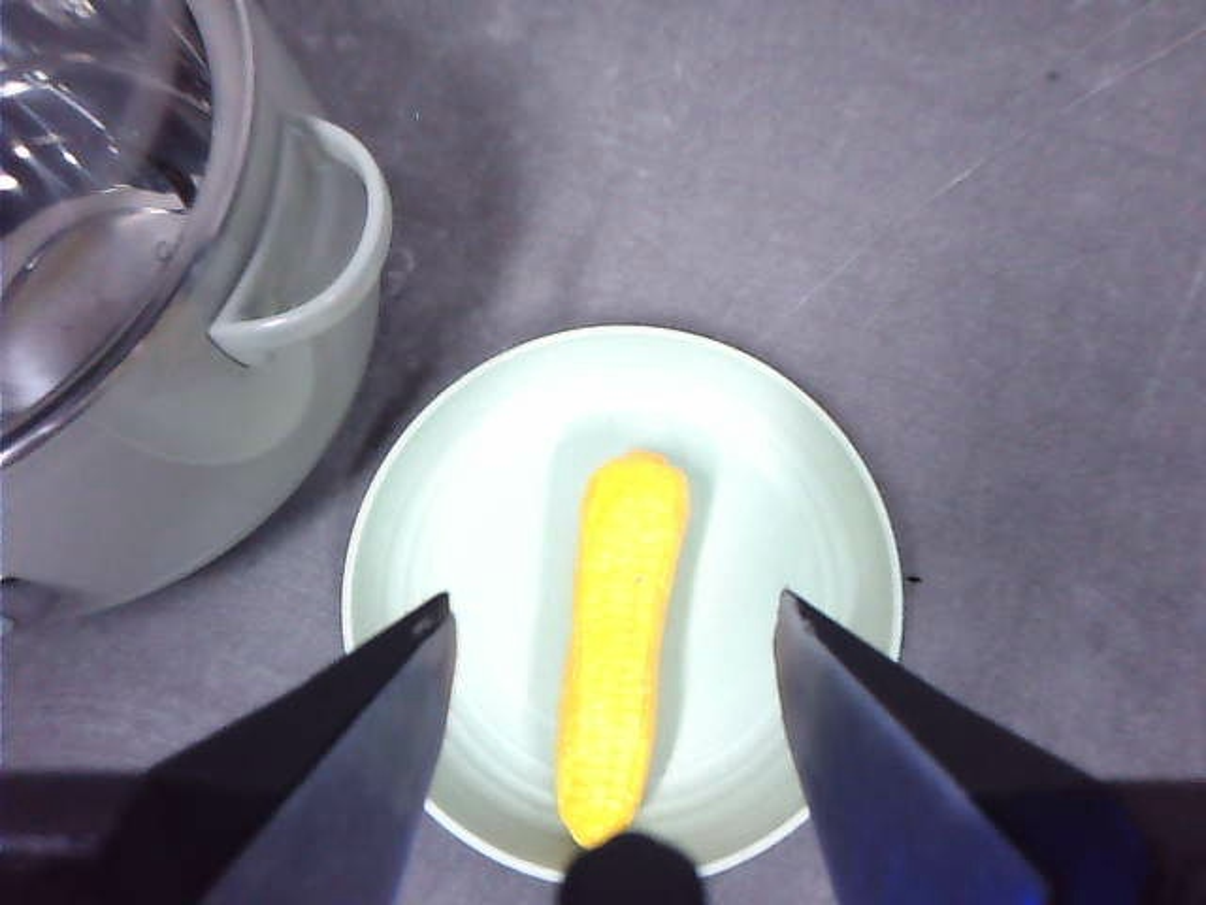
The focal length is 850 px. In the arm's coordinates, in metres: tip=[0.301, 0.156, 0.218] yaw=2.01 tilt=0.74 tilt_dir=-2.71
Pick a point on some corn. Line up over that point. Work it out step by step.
Corn: at (637, 498)
Going straight down, the gripper lands at: (613, 721)
Gap right in the image ≈ 0.008 m
Gap up in the image ≈ 0.073 m
Image right, in the arm's axes = (cos(yaw), sin(yaw)) = (cos(2.01), sin(2.01)) = (-0.425, 0.905)
Image up, in the arm's axes = (-sin(yaw), cos(yaw)) = (-0.905, -0.425)
Move = gap right × image right + gap up × image up = 0.008 × (-0.425, 0.905) + 0.073 × (-0.905, -0.425) = (-0.069, -0.024) m
Goal = tip + move = (0.301, 0.156) + (-0.069, -0.024) = (0.232, 0.132) m
Distance to move = √((-0.069)² + (-0.024)²) = 0.073 m
Lined up before moving (within 0.02 m)? 0.073 ≥ 0.02, so no
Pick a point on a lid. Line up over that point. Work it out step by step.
Lid: at (110, 155)
Going straight down, the gripper lands at: (613, 721)
Gap right in the image ≈ -0.199 m
Gap up in the image ≈ 0.209 m
Image right, in the arm's axes = (cos(yaw), sin(yaw)) = (cos(2.01), sin(2.01)) = (-0.425, 0.905)
Image up, in the arm's axes = (-sin(yaw), cos(yaw)) = (-0.905, -0.425)
Move = gap right × image right + gap up × image up = -0.199 × (-0.425, 0.905) + 0.209 × (-0.905, -0.425) = (-0.105, -0.269) m
Goal = tip + move = (0.301, 0.156) + (-0.105, -0.269) = (0.196, -0.113) m
Distance to move = √((-0.105)² + (-0.269)²) = 0.289 m
Lined up before moving (within 0.02 m)? 0.289 ≥ 0.02, so no
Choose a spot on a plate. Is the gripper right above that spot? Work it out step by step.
Plate: at (466, 517)
Going straight down, the gripper lands at: (613, 721)
Gap right in the image ≈ -0.057 m
Gap up in the image ≈ 0.076 m
Image right, in the arm's axes = (cos(yaw), sin(yaw)) = (cos(2.01), sin(2.01)) = (-0.425, 0.905)
Image up, in the arm's axes = (-sin(yaw), cos(yaw)) = (-0.905, -0.425)
Move = gap right × image right + gap up × image up = -0.057 × (-0.425, 0.905) + 0.076 × (-0.905, -0.425) = (-0.045, -0.084) m
Goal = tip + move = (0.301, 0.156) + (-0.045, -0.084) = (0.256, 0.072) m
Distance to move = √((-0.045)² + (-0.084)²) = 0.095 m
Lined up (within 0.02 m)? 0.095 ≥ 0.02, so no
